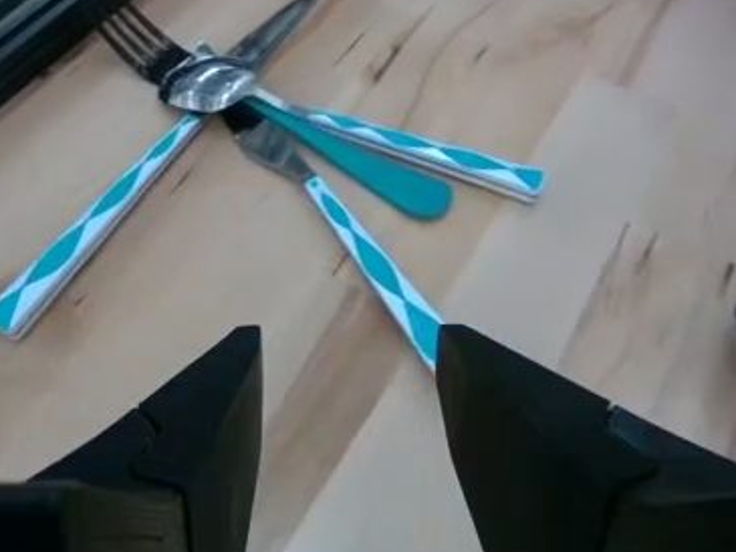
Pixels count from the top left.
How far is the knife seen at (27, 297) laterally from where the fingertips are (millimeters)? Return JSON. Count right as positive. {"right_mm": -107}
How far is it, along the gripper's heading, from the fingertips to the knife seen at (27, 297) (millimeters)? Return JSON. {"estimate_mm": 119}
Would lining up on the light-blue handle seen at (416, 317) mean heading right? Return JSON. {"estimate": true}
